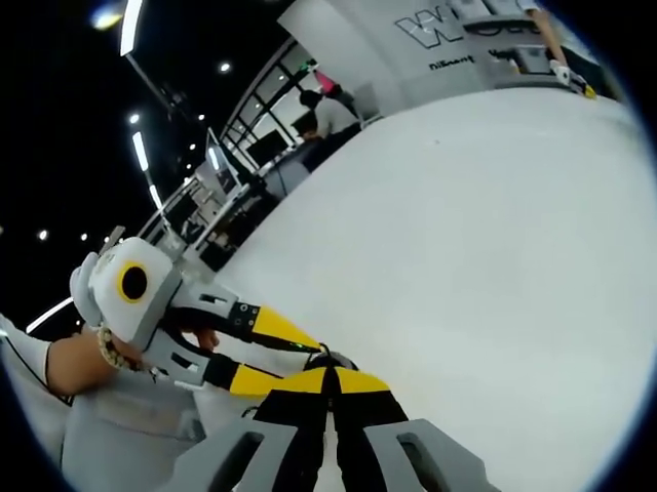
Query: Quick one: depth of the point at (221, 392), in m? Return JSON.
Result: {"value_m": 0.208}
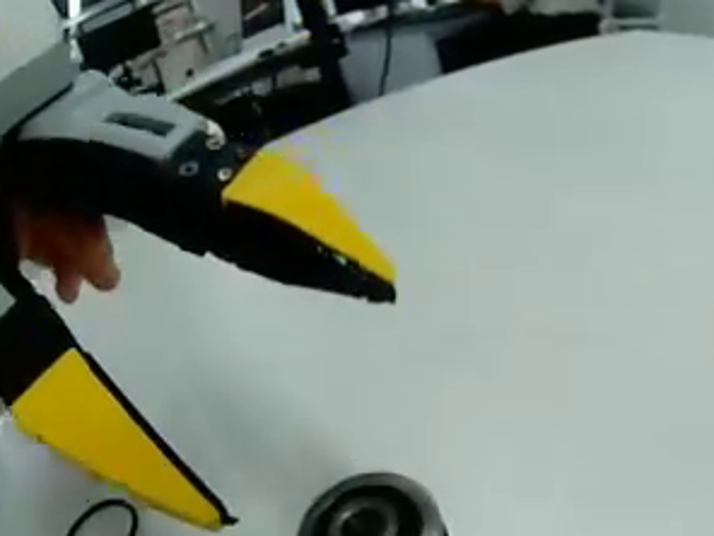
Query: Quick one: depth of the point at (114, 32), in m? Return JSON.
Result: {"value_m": 3.040}
